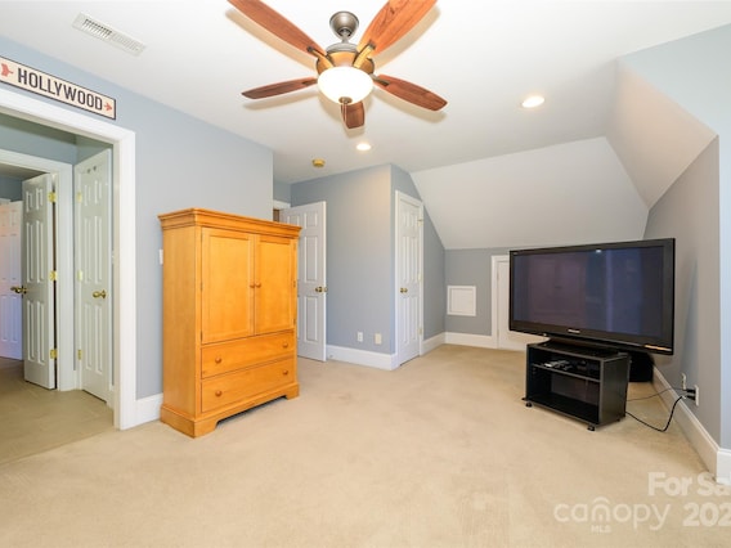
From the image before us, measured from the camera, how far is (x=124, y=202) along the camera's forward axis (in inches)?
97.0

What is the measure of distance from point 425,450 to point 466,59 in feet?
8.05

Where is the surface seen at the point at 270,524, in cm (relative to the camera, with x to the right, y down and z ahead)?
(-42, 111, 152)

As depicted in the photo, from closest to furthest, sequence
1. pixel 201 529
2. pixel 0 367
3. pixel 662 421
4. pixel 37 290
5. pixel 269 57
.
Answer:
pixel 201 529, pixel 269 57, pixel 662 421, pixel 37 290, pixel 0 367

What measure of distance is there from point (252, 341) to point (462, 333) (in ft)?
11.6

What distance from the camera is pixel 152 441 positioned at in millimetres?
2264

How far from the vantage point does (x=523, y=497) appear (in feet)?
5.54

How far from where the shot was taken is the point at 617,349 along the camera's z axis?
103 inches

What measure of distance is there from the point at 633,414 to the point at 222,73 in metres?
3.94

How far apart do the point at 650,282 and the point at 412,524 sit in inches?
86.2

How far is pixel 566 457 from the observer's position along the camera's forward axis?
2056 millimetres

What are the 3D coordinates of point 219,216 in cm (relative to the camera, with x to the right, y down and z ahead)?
(-105, -41, 246)

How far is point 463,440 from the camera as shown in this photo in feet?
7.48

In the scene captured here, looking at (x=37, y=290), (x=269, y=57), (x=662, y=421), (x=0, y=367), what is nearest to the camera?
(x=269, y=57)

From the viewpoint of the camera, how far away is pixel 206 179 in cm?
298

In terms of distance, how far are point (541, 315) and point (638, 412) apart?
1023 millimetres

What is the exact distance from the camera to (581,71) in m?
2.22

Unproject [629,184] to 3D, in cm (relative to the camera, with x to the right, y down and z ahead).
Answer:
(281, -95, 359)

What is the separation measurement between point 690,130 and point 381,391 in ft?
9.59

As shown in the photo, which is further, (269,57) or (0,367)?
(0,367)

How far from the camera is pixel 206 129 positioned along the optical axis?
9.76 ft

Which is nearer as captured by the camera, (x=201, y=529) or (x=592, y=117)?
(x=201, y=529)

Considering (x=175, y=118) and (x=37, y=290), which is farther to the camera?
(x=37, y=290)
